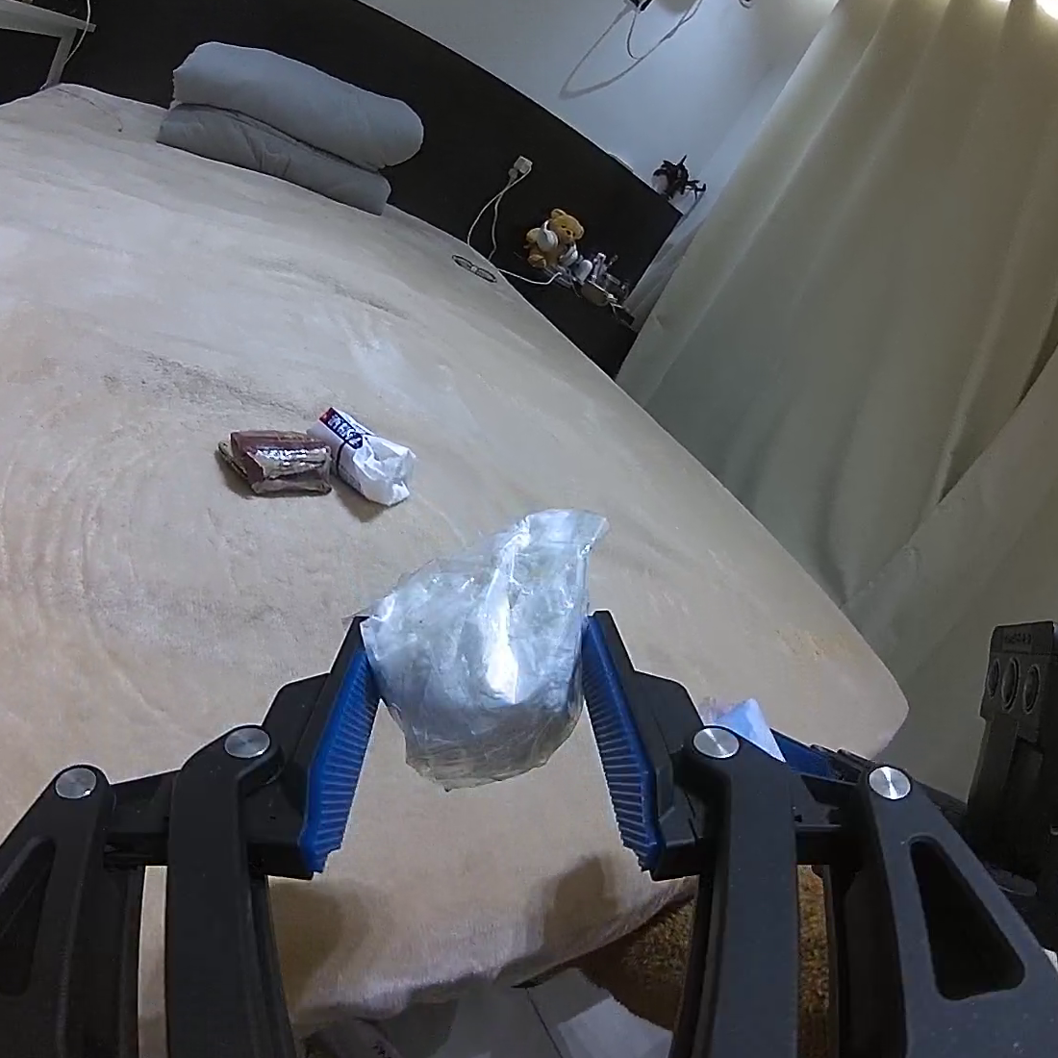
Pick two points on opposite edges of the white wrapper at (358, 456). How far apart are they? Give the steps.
Actual size ≈ 7.3 cm
Edges: (309, 429), (407, 484)
Size in pixels = sqrt((407 - 309)^2 + (484 - 429)^2) = 112 px
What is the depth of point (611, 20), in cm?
169.9
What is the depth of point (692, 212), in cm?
229.5
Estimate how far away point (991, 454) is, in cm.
102.1
